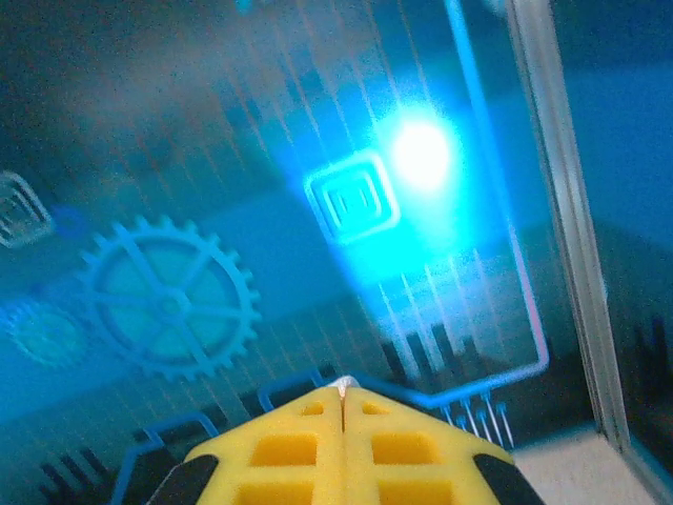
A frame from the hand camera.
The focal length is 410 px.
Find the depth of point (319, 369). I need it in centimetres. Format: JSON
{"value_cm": 68.7}
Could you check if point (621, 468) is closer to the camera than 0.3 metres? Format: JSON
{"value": false}
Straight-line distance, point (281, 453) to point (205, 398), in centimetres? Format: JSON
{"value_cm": 69.9}
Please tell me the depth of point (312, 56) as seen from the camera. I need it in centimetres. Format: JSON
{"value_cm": 51.0}
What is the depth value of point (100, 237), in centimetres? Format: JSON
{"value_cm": 59.5}
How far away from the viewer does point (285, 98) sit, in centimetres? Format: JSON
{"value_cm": 52.8}
